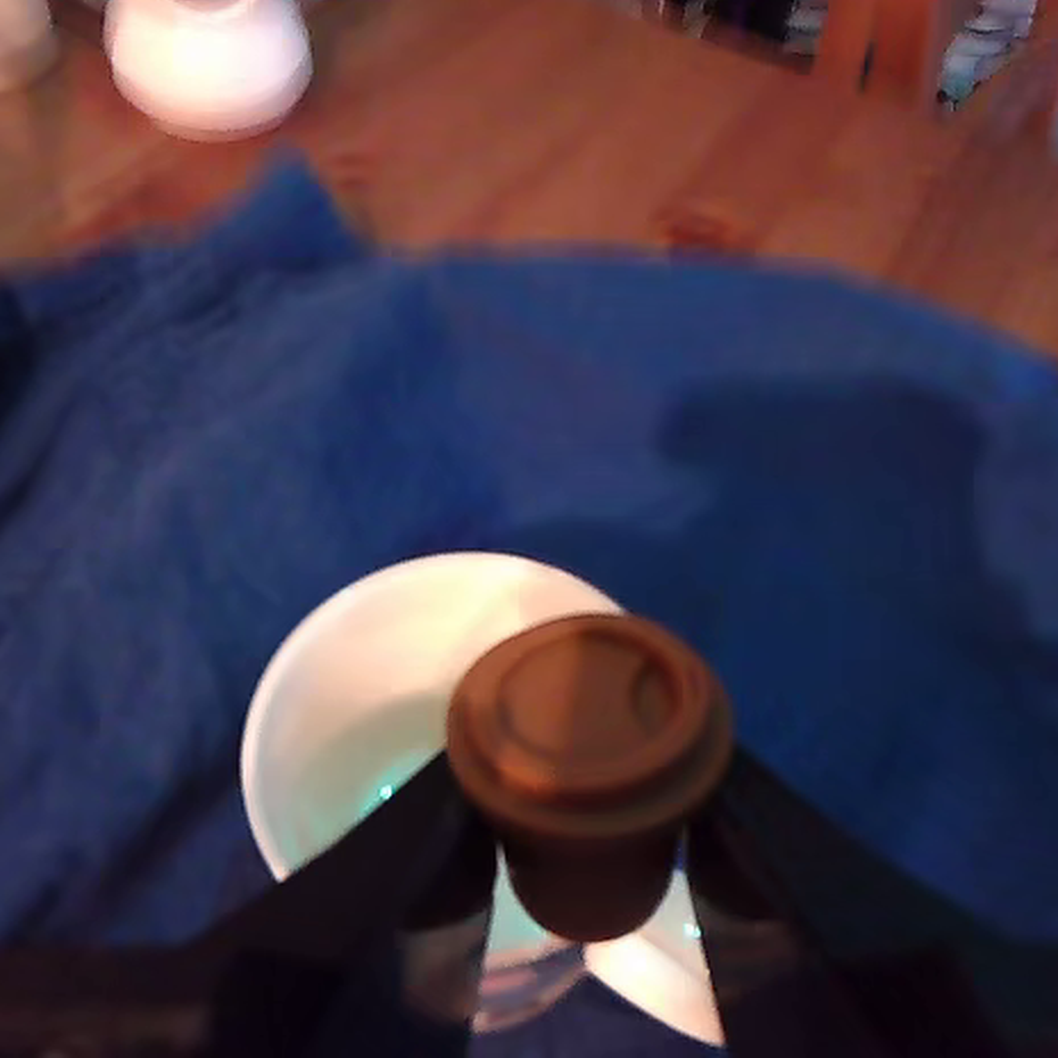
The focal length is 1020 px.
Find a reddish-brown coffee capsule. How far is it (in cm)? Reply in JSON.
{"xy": [590, 733], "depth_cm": 10.2}
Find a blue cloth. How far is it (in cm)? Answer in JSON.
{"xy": [970, 581], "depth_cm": 29.8}
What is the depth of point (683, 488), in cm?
31.8
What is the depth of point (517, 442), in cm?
31.1
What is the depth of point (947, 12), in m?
0.523
